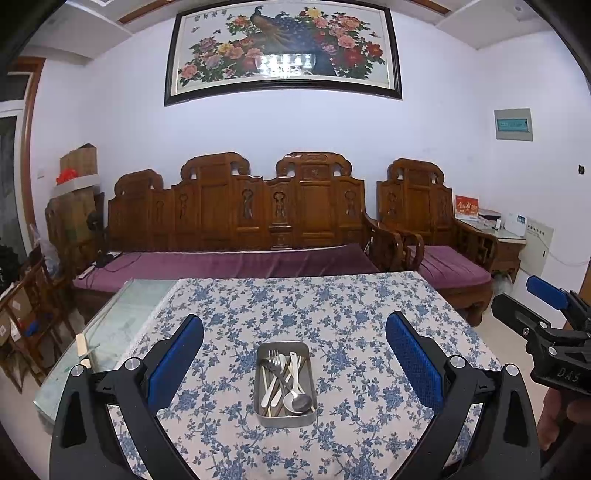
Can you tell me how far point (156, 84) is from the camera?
3.918 feet

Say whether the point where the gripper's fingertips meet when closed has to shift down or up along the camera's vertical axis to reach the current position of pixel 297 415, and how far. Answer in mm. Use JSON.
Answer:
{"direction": "down", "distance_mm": 298}

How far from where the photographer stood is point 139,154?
139.9 centimetres

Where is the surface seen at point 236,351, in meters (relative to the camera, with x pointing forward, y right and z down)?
(0.554, -0.157, 0.268)

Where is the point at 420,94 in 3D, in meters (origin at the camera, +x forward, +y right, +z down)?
(1.285, 1.006, -1.252)

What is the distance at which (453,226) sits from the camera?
1.511 m

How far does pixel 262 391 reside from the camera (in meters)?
0.436

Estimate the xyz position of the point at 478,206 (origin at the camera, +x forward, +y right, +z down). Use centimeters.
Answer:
(151.1, 164.5, -40.3)

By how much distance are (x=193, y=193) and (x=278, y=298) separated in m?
1.129

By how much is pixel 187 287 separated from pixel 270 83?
1420mm

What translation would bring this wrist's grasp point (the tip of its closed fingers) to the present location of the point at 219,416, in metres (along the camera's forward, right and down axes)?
(0.233, -0.157, 0.310)

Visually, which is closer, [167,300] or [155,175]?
[167,300]

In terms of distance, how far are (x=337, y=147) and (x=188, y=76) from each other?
127.8cm

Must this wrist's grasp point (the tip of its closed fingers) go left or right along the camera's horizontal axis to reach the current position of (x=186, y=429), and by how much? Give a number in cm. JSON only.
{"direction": "left", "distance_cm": 22.2}

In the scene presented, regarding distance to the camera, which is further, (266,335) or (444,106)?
(444,106)

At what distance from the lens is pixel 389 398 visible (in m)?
0.396

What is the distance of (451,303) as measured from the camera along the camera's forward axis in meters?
1.067

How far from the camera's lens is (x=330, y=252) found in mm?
1452

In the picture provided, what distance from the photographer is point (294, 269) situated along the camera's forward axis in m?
1.231

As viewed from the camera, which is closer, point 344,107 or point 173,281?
point 173,281

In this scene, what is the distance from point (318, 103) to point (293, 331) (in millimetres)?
1465

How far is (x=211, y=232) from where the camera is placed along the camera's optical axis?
4.991 ft

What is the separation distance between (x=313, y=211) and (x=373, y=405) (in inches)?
50.82

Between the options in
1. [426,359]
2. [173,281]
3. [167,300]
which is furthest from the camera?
[173,281]

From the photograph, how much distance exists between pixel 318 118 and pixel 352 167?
428 millimetres

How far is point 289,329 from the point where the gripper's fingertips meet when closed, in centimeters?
55.1

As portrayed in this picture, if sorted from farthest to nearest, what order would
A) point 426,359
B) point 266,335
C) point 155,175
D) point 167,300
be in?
1. point 155,175
2. point 167,300
3. point 266,335
4. point 426,359
